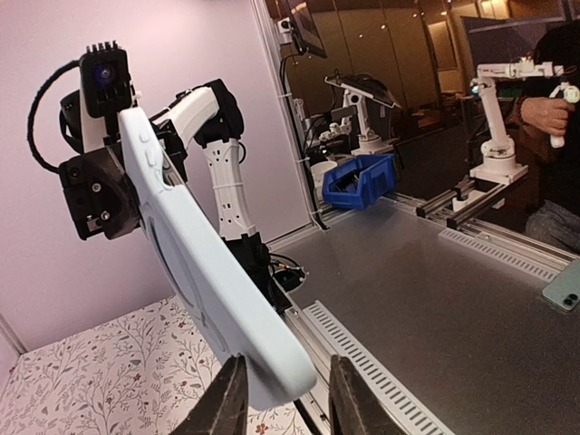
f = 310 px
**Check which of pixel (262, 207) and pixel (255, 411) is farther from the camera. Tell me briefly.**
pixel (262, 207)

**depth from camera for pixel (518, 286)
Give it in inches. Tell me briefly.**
Approximately 17.1 in.

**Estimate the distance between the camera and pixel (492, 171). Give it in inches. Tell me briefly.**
Around 31.2 in.

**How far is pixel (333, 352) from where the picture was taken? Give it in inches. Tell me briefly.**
17.9 in.

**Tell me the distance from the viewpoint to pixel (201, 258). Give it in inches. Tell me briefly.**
Roughly 3.7 in.

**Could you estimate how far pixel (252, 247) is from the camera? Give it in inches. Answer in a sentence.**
It's roughly 22.8 in from the lens.

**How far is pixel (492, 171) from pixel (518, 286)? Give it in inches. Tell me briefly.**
Close to 19.2 in.

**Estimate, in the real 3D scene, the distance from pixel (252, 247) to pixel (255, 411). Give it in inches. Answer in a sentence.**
That's roughly 11.7 in.

